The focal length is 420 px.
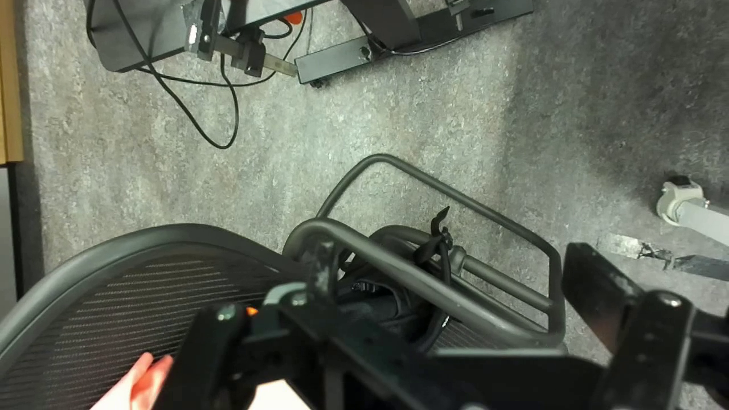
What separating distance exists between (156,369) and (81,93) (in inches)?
56.62

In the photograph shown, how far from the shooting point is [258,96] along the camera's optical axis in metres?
1.299

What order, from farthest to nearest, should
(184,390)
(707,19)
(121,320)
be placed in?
(707,19) → (121,320) → (184,390)

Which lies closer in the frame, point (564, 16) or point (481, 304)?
point (481, 304)

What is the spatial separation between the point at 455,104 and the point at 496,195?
0.906 feet

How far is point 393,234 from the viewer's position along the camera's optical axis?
2.436 feet

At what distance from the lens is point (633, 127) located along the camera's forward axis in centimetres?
105.7

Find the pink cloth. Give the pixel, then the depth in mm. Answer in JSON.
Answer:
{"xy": [142, 381], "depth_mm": 410}

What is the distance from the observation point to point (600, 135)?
1079mm

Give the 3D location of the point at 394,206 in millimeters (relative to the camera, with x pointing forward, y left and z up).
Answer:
(1238, -86, -4)

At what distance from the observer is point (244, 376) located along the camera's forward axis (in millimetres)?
110

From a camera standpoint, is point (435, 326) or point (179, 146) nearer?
point (435, 326)

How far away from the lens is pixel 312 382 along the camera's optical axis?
111 millimetres

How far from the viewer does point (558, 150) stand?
1.108 m

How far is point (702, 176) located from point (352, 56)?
0.939 m

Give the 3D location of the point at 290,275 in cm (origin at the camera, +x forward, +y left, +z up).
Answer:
(53.1, 9.6, -8.9)

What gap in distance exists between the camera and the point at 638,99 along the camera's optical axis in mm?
1045

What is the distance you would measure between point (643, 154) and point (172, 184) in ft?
4.646
